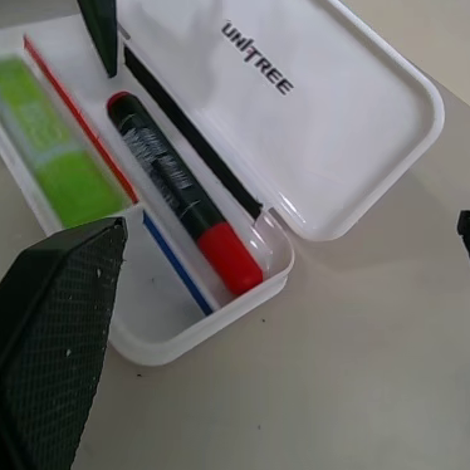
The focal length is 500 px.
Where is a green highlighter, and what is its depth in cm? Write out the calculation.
Pixel: (79, 191)
Edges: (22, 156), (67, 126)
Span in pixels = sqrt((67 - 22)^2 + (156 - 126)^2) = 54 px
Actual span: about 2.6 cm
Depth = focal length * actual span / span in pixels = 500 * 2.6 / 54 = 24.1 cm
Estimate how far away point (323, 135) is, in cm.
22.8
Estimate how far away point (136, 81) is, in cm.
28.2
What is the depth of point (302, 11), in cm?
22.9
